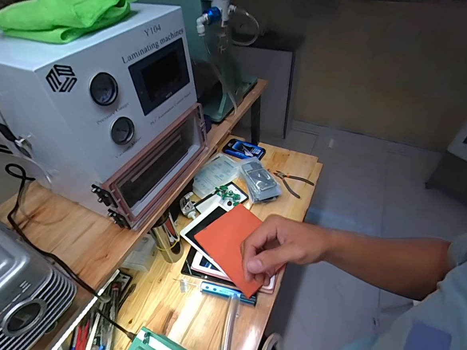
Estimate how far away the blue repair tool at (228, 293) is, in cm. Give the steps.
Edge pixels: (200, 285), (256, 300)
Physical span parallel to the image plane ≈ 15.9 cm
Span in pixels = √((256 − 200)² + (300 − 285)²) = 58 px
Focal length ≈ 250 px
Distance = focal length × physical span / span in pixels = 250 × 15.9 / 58 = 68.5 cm
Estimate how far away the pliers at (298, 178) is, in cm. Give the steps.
Edge pixels: (275, 171), (300, 198)
Physical span parallel to the image plane ≈ 14.4 cm
Span in pixels = √((300 − 275)² + (198 − 171)²) = 37 px
Distance = focal length × physical span / span in pixels = 250 × 14.4 / 37 = 97.3 cm
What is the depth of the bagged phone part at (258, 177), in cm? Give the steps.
Edge pixels: (252, 157), (269, 200)
Physical span parallel to the image plane ≈ 18.0 cm
Span in pixels = √((269 − 252)² + (200 − 157)²) = 46 px
Distance = focal length × physical span / span in pixels = 250 × 18.0 / 46 = 97.8 cm
